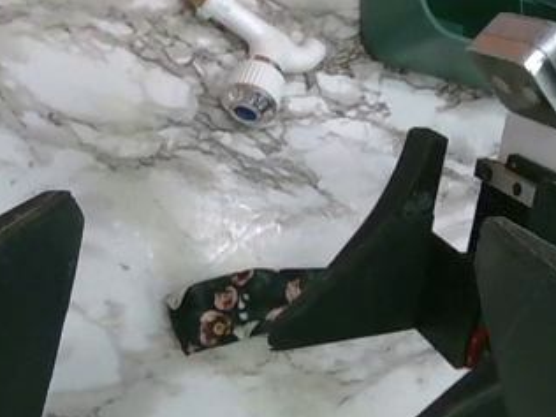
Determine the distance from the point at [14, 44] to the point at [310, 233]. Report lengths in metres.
0.225 m

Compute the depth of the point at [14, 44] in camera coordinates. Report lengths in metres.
0.401 m

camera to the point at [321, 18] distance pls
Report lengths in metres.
0.510 m

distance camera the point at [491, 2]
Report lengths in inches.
20.9 in

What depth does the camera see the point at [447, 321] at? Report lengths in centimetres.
32.4 cm

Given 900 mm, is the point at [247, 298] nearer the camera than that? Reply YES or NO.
YES

